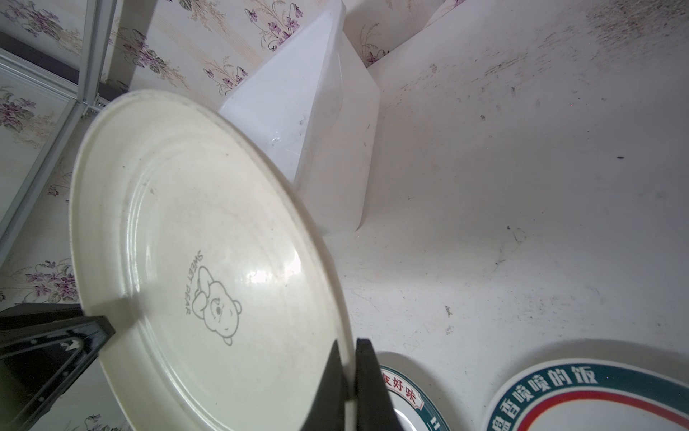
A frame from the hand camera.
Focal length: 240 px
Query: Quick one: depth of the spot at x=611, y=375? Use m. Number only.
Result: 0.173
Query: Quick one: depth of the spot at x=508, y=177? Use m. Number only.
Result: 0.263
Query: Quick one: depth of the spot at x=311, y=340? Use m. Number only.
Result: 0.109
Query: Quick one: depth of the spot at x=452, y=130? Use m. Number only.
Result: 0.325
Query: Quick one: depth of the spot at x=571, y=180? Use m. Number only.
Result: 0.227
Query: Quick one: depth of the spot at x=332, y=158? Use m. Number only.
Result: 0.313
